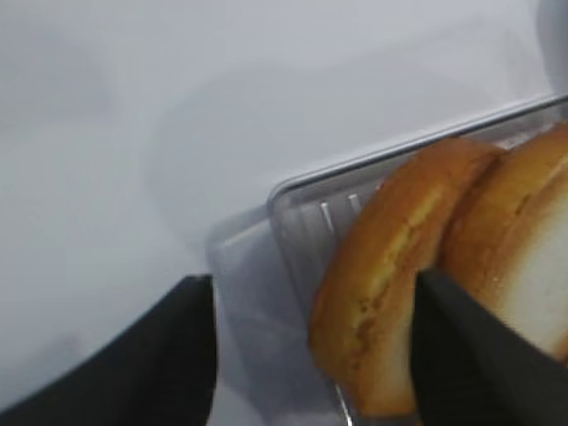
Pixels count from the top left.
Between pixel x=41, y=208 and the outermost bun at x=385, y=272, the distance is 15.4 centimeters.
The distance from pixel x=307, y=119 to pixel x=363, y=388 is 10.8 centimeters.
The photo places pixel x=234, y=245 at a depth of 25.4 centimeters.
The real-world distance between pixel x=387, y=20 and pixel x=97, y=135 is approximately 12.4 centimeters.
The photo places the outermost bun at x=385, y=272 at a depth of 17.4 centimeters.
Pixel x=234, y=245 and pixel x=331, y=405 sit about 8.1 centimeters from each other.
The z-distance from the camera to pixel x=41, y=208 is 25.6 centimeters.
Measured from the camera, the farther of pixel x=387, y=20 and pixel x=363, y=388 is pixel x=387, y=20.
